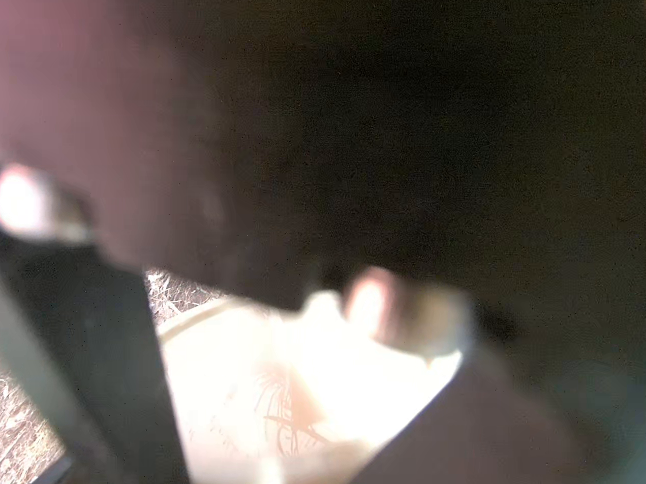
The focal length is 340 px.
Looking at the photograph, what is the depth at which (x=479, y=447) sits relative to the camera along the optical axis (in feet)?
0.116

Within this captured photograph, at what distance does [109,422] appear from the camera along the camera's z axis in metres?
0.038

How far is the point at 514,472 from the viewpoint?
1.28 inches

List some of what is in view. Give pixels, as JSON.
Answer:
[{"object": "pale jar", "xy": [299, 401]}]

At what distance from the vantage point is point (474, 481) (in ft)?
0.139

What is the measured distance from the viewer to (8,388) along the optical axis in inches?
11.78

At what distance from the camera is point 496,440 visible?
34 millimetres

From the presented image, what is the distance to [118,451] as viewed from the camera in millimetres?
40
